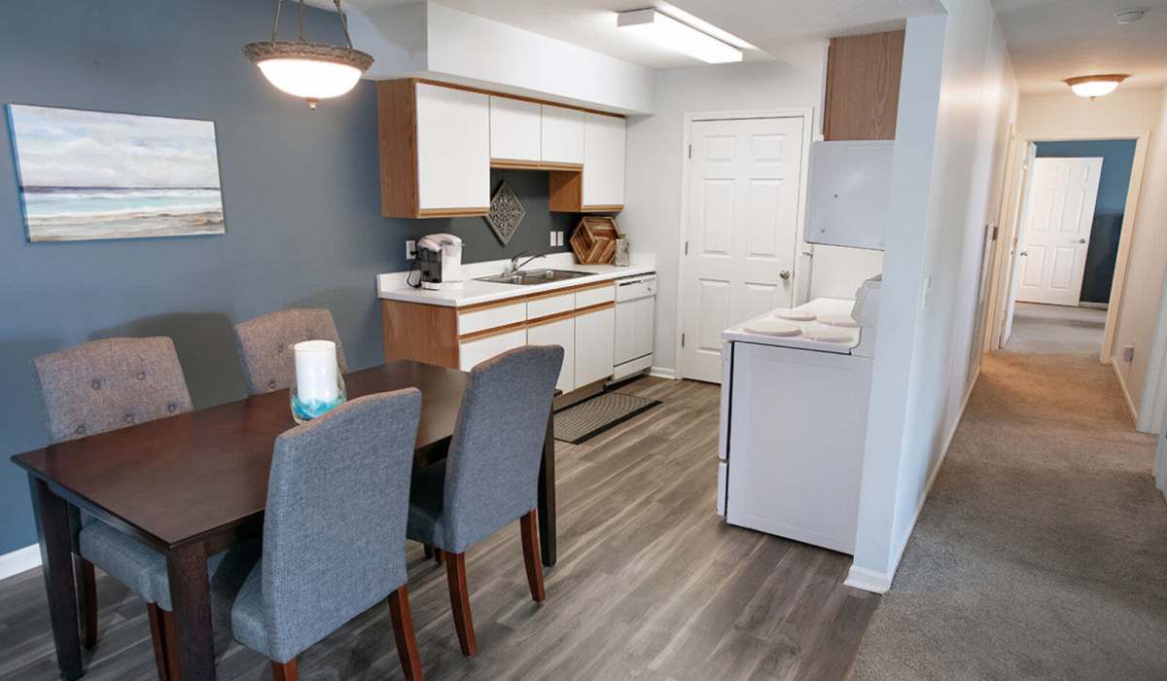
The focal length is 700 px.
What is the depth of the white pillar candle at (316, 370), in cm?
206.4
